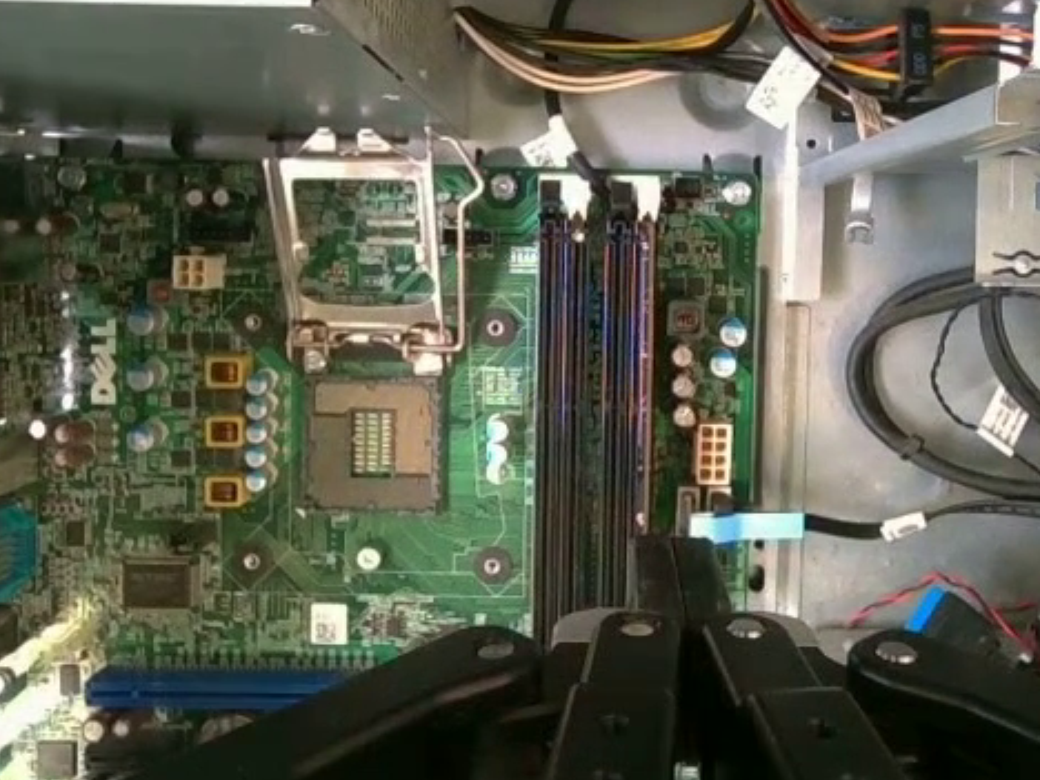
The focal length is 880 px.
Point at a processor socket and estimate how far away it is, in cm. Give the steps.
Position in the image: (372, 438)
Opposite edges: (373, 381), (373, 510)
Size in the image = 510 - 381 = 129 px
Actual size ≈ 4.0 cm
Distance = focal length · actual size / size in the image = 880 · 4.0 / 129 = 27.3 cm
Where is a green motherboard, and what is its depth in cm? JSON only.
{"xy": [167, 414], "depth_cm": 27.0}
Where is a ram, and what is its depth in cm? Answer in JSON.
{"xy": [627, 394], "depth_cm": 26.7}
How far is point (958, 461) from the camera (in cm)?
28.7
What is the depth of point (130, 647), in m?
0.273
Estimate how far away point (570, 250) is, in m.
0.265
